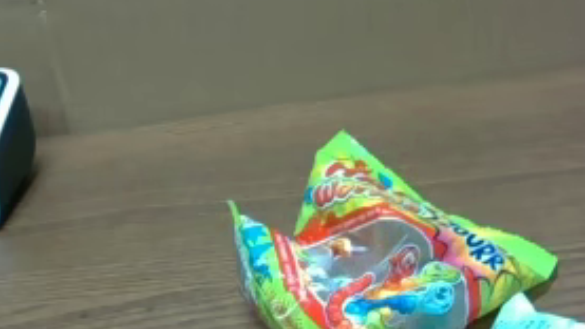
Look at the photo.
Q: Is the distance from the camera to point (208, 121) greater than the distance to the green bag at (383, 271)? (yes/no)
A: yes
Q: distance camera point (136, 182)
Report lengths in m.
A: It's about 0.537m away.
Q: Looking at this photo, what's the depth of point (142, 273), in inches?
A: Roughly 17.0in.
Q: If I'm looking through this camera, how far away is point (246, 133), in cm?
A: About 59.2cm from the camera.
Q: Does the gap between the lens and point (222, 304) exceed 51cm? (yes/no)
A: no
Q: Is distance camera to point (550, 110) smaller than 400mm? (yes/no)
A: no
